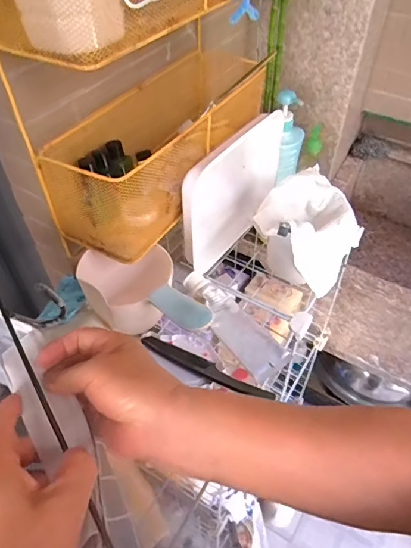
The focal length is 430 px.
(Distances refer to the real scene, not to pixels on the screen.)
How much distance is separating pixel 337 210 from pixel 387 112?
0.516 metres

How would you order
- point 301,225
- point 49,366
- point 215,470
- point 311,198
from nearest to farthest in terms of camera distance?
point 215,470
point 49,366
point 301,225
point 311,198

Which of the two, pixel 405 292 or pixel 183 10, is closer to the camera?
pixel 183 10

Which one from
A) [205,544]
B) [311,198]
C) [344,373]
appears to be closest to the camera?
[311,198]

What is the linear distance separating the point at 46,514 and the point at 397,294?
2.194 ft

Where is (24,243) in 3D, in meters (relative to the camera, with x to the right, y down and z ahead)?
(-0.262, -0.044, 0.617)

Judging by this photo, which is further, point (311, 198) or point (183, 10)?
point (311, 198)

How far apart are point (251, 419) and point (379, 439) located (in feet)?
0.271

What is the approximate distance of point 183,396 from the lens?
11.29 inches

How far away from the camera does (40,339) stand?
1.201 ft

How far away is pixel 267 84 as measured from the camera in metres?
0.785

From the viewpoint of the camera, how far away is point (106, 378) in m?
0.291

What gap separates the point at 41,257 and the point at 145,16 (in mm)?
382

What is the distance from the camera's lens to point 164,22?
0.394 meters

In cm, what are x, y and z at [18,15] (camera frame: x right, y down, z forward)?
(-15.2, -20.9, 34.5)

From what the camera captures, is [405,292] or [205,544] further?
[205,544]

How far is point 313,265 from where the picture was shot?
533 millimetres

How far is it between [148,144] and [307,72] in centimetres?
35.5

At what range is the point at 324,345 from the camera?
0.903 metres

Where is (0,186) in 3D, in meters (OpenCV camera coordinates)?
(-0.263, -0.113, 0.547)

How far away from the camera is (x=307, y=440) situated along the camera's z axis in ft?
0.916

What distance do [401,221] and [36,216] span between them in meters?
0.942

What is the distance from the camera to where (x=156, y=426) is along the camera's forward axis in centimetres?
28.2
